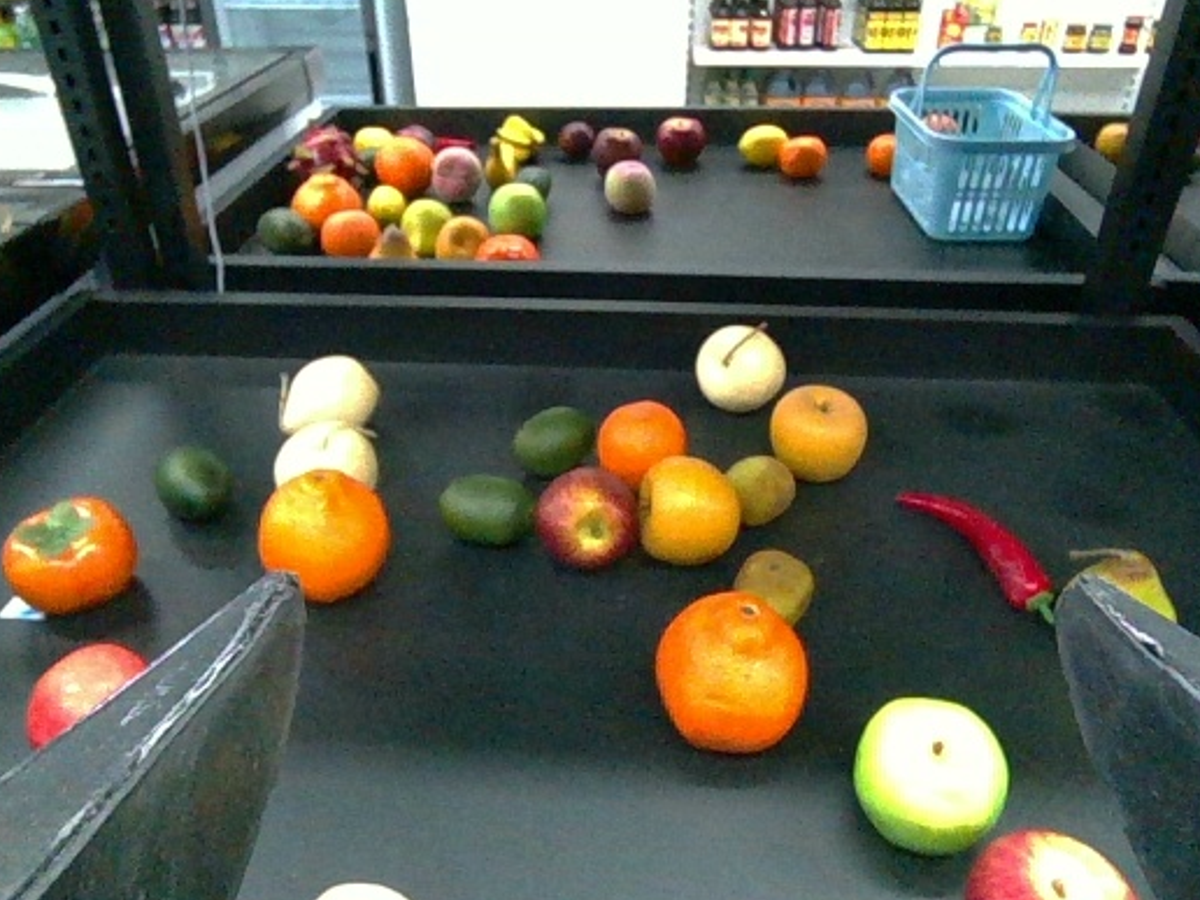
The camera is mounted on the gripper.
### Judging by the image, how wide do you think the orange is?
3.8 inches.

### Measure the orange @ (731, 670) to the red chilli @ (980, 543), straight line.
11.9 inches.

